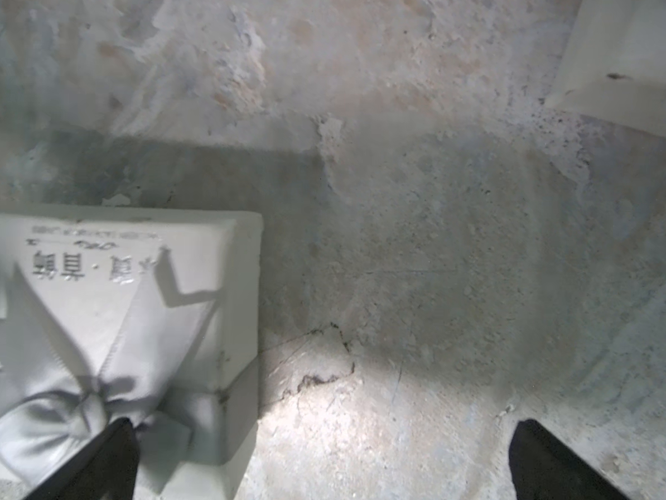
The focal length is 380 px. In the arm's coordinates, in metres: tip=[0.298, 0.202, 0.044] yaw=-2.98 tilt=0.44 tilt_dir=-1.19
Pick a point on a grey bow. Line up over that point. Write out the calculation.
Grey bow: pixel (90, 416)
Going straight down, the gripper lands at: (333, 371)
Offset right in the image ≈ -0.065 m
Offset up in the image ≈ 0.001 m
Image right, in the arm's axes = (cos(yaw), sin(yaw)) = (cos(-2.98), sin(-2.98)) = (-0.987, -0.161)
Image up, in the arm's axes = (-sin(yaw), cos(yaw)) = (0.161, -0.987)
Move = offset right · image right + offset up · image up = -0.065 · (-0.987, -0.161) + 0.001 · (0.161, -0.987) = (0.064, 0.009) m
New position = tip + move = (0.298, 0.202) + (0.064, 0.009) = (0.362, 0.211) m
Length of the move = √(0.064² + 0.009²) = 0.065 m
Lined up before moving (within 0.02 m)? 0.065 ≥ 0.02, so no
